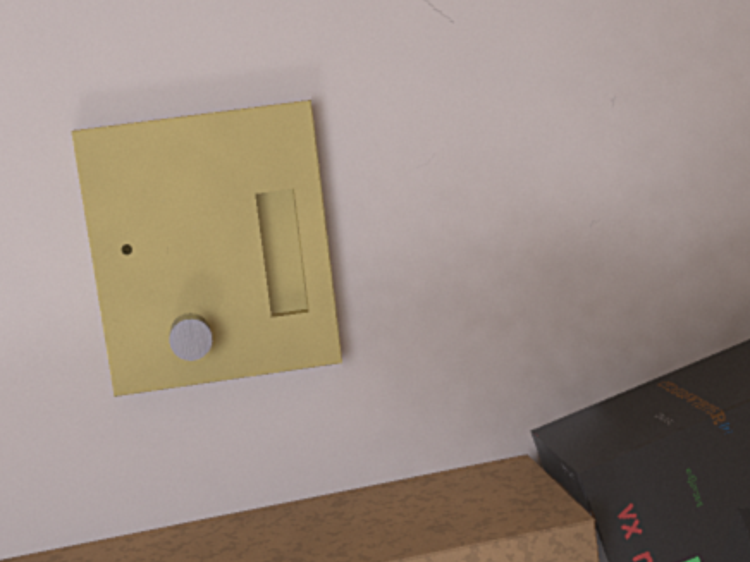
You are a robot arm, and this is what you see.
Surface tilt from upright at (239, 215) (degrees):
90 degrees
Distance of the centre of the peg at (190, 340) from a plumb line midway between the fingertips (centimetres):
3 cm
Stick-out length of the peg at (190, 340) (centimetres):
1 cm
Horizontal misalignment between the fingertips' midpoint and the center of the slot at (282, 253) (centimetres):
3 cm
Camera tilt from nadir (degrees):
14 degrees
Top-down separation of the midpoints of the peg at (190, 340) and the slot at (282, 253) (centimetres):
4 cm
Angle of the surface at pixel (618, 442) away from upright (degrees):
1 degree
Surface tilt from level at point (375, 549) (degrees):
90 degrees
